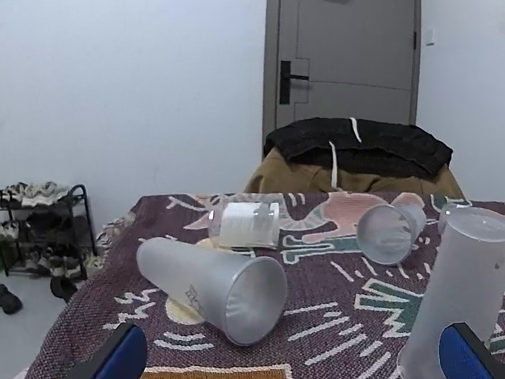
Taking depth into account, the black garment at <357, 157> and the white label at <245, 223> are 488 mm apart.
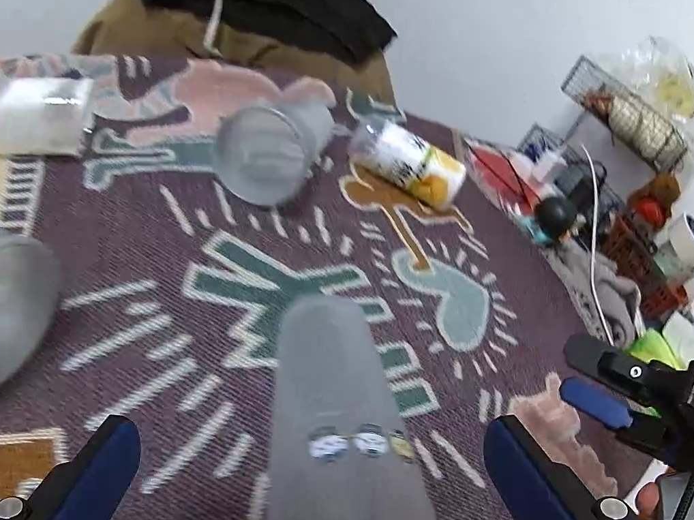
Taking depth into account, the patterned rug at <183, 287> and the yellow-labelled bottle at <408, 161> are 285 mm apart.
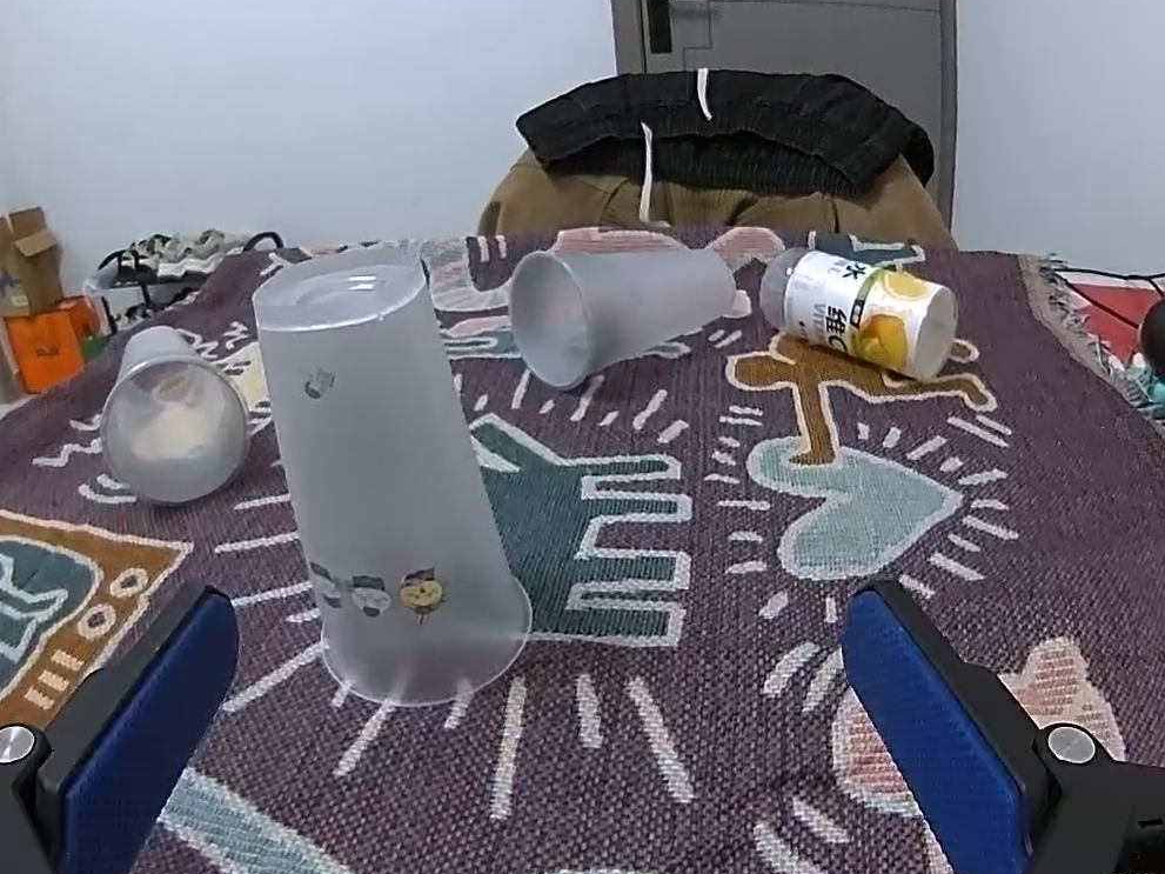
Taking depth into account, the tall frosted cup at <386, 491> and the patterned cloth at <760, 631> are 153 mm apart.
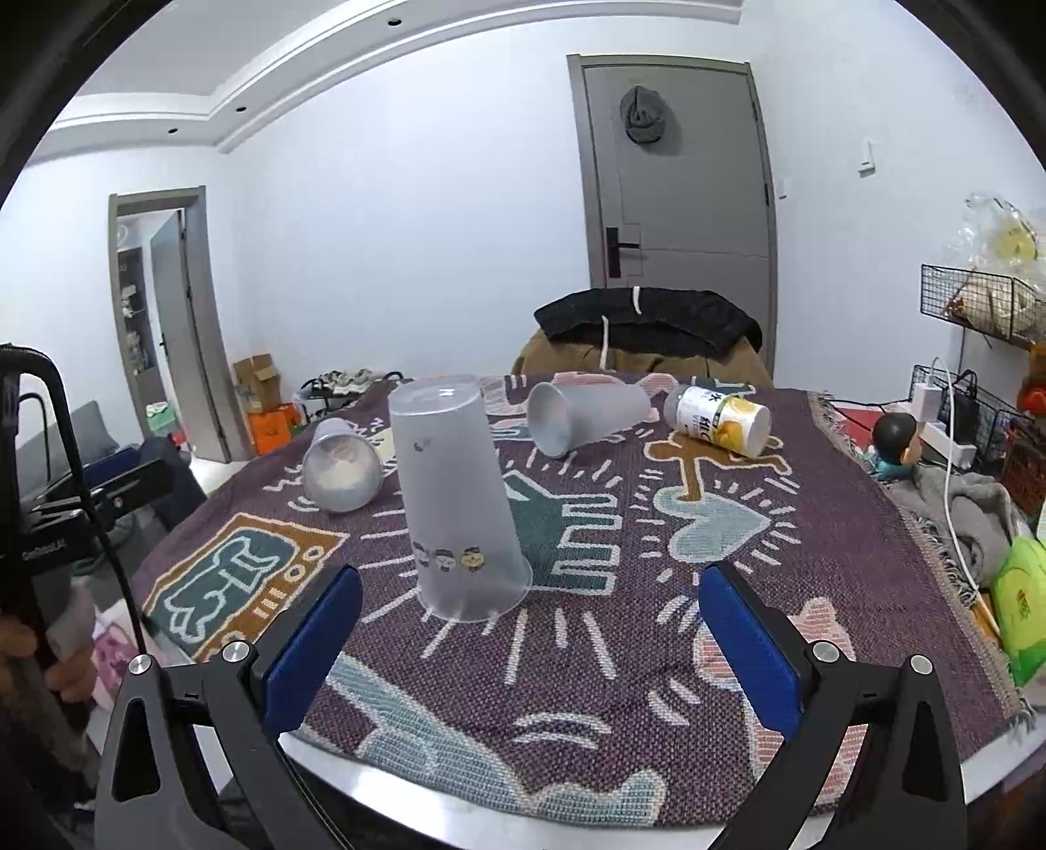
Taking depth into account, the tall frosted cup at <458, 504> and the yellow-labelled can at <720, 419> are 328 mm apart.
